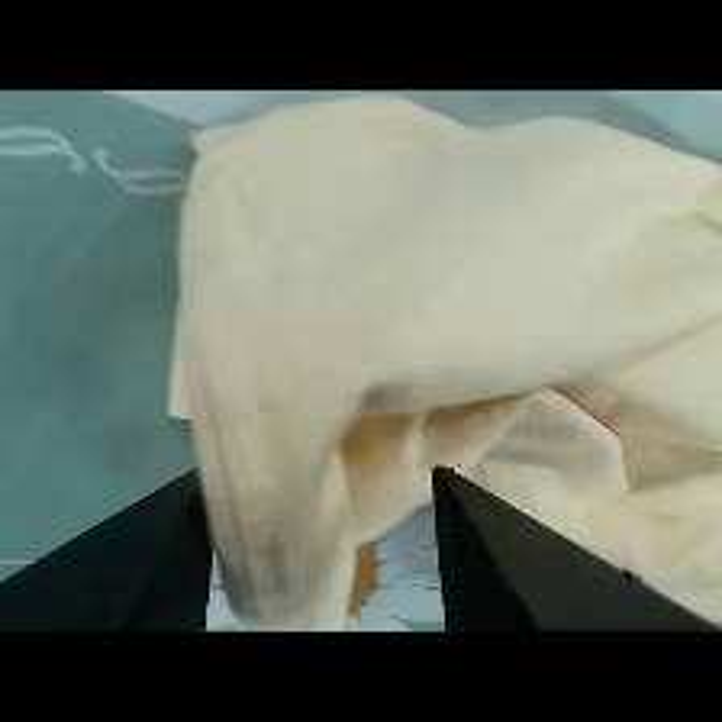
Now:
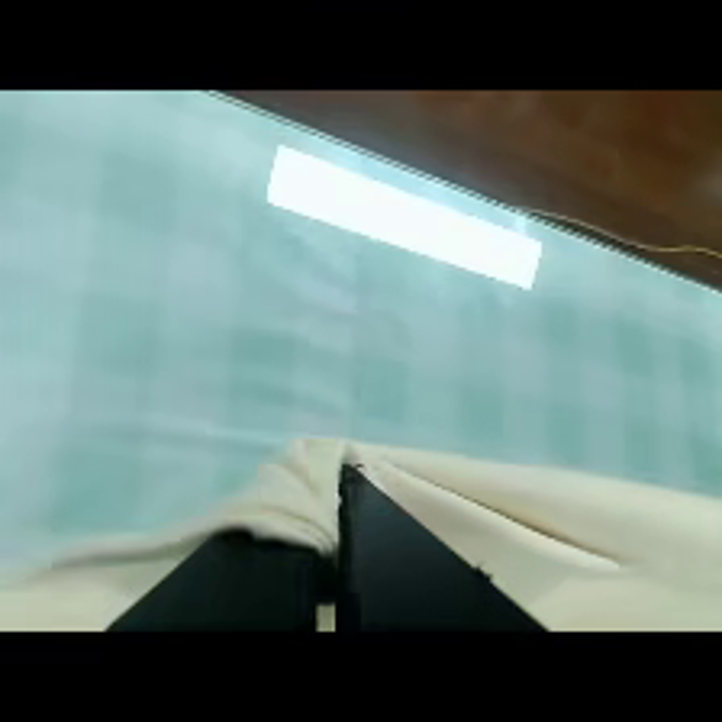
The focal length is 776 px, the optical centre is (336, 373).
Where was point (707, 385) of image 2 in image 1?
out of view
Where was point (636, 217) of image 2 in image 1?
out of view
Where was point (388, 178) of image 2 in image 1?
out of view
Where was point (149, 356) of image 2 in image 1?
out of view
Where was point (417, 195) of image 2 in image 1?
out of view
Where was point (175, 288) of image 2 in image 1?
out of view
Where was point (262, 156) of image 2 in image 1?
out of view
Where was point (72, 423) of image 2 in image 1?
out of view
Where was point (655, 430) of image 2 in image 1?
out of view
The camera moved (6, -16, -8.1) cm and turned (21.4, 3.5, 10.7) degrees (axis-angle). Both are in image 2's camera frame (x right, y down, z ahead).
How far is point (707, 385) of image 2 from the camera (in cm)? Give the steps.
Match in image 1: out of view, so can't triangulate
Estimated depth ~ 62.6 cm
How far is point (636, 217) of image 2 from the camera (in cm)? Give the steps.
Match in image 1: out of view, so can't triangulate
Estimated depth ~ 62.0 cm
